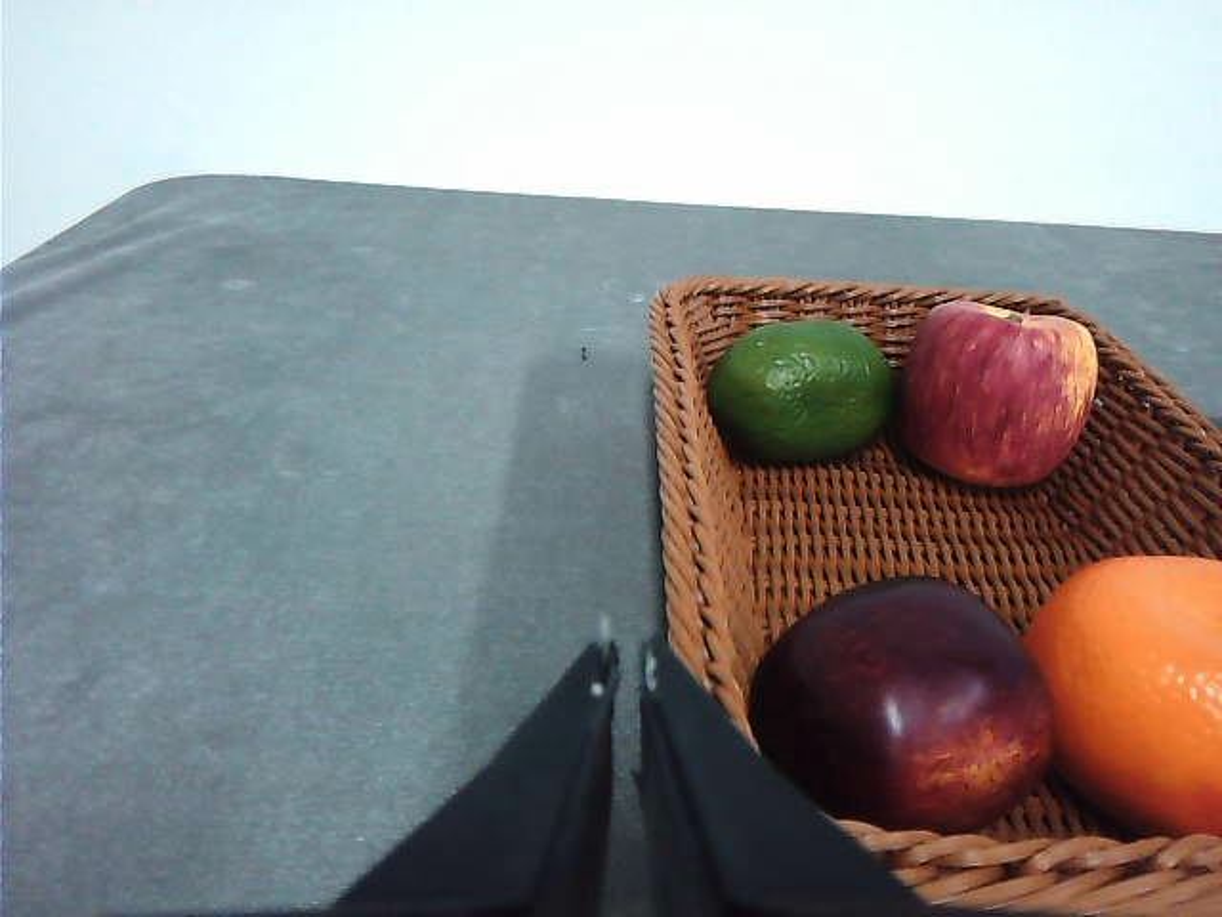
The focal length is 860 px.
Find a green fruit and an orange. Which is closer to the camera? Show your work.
Green fruit: pixel (802, 390), depth ≈ 33.7 cm
Orange: pixel (1138, 688), depth ≈ 20.4 cm
Comparison: 20.4 < 33.7
Closer to the camera: orange
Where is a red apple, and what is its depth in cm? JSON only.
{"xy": [997, 390], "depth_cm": 32.3}
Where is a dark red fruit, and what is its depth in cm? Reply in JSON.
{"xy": [902, 700], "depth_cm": 19.1}
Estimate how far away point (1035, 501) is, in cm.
35.6
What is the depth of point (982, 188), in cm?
71.7
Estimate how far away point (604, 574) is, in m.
0.319
